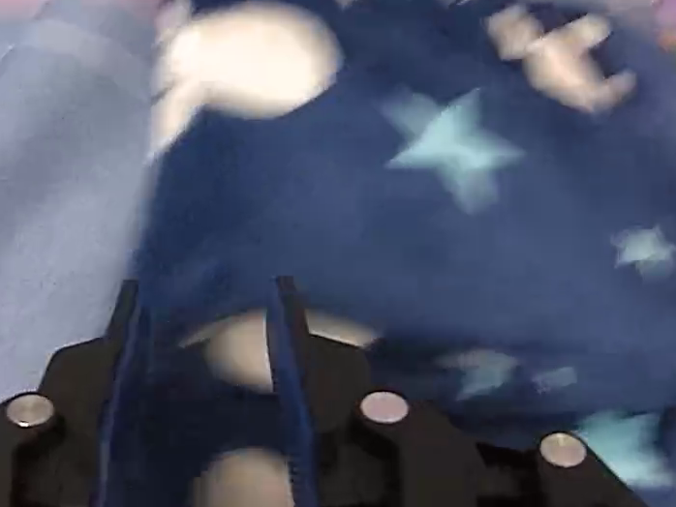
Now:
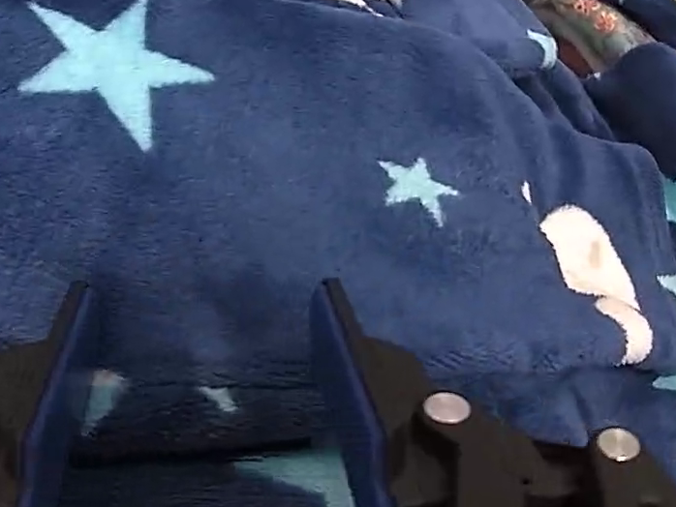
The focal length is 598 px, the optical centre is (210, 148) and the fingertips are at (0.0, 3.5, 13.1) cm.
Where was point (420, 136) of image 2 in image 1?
[655, 211]
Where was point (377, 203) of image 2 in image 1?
[625, 260]
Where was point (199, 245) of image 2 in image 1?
[513, 285]
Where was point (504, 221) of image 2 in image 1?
out of view
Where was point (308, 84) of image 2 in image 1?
[580, 168]
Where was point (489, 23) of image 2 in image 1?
out of view
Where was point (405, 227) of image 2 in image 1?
[643, 280]
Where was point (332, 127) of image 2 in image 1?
[596, 200]
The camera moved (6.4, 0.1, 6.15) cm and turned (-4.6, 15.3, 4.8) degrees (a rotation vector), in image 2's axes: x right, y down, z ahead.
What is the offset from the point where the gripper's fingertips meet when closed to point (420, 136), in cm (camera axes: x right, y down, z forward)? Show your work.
In image 1: (655, 211)
Lens distortion: too large to triangulate
Estimated depth ≈ 18.3 cm
Right of the camera ≈ 6.7 cm
Down from the camera ≈ -0.4 cm
Offset = (right, down, depth) − fingertips = (6.7, -0.4, 18.3) − (0.0, 3.5, 13.1) = (6.7, -3.9, 5.2) cm
If I closed now, would that point be between the fingertips? no
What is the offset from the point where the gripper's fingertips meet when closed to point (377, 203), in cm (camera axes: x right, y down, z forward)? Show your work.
In image 1: (625, 260)
Lens distortion: too large to triangulate
Estimated depth ≈ 16.4 cm
Right of the camera = (x − centre x) × depth / focal length = (377 − 210) × 16.4 / 598 = 4.6 cm
Down from the camera = (y − centre y) × depth / focal length = (203 − 148) × 16.4 / 598 = 1.5 cm
Offset = (right, down, depth) − fingertips = (4.6, 1.5, 16.4) − (0.0, 3.5, 13.1) = (4.6, -2.0, 3.3) cm
If I closed now, would that point be between the fingertips? no
